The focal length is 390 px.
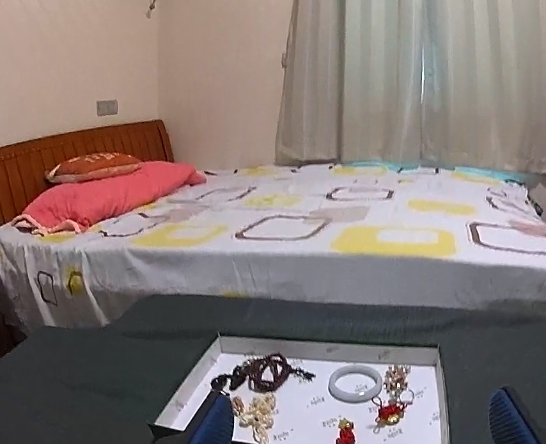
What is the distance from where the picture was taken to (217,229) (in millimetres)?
1075

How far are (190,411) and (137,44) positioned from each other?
96.78 inches

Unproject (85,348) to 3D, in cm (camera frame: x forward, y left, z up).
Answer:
(64.3, 35.8, -21.0)

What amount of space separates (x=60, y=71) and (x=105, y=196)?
91.8cm

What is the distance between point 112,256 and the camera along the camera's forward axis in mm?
1008

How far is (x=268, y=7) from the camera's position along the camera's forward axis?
216.0 cm

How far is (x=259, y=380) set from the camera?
490 mm

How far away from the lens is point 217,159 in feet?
8.184

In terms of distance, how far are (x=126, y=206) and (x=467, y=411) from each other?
1459 millimetres

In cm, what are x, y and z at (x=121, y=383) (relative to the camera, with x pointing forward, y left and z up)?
(52.9, 24.2, -22.8)

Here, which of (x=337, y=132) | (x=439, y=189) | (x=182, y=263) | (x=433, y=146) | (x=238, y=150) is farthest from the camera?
(x=238, y=150)

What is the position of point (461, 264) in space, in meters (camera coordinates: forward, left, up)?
(0.659, -0.345, -0.072)

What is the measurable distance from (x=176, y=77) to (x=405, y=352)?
2.448 metres

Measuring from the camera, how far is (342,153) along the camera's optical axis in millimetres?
2103

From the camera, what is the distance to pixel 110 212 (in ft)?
4.790

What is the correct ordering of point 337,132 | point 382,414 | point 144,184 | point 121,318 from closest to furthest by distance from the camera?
point 382,414 → point 121,318 → point 144,184 → point 337,132

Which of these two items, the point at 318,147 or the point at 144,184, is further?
the point at 318,147

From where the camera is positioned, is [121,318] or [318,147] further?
[318,147]

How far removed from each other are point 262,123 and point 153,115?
0.792 m

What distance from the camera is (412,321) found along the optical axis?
2.072 ft

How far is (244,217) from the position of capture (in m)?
1.179

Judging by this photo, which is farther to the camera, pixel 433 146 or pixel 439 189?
pixel 433 146

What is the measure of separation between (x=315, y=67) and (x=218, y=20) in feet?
2.549
